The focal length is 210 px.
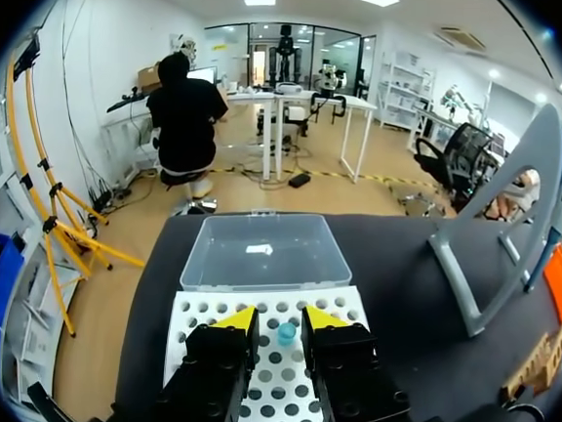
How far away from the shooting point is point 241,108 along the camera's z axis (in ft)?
11.70

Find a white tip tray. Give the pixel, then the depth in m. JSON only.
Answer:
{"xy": [190, 313], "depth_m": 0.113}

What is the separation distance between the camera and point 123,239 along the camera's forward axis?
46.81 inches

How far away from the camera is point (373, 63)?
135.56 inches

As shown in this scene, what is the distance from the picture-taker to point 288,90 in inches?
51.42

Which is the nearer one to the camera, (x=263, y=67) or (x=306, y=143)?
(x=306, y=143)

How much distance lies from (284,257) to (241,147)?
2.23 meters

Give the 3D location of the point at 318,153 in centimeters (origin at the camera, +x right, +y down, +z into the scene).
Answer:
(42.8, -65.9, 229.7)

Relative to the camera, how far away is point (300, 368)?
9.2 cm

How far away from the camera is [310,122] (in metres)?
3.32

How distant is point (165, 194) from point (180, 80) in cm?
100.9

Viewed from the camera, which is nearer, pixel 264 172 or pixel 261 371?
pixel 261 371

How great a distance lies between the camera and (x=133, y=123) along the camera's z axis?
1.73 meters

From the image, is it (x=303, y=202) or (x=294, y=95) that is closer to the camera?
(x=294, y=95)

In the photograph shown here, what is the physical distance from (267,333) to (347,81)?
5.95 m

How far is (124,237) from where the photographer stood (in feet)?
3.94

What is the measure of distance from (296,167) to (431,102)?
404.3 cm

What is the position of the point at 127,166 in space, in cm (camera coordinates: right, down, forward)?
(-174.9, -55.6, 186.5)
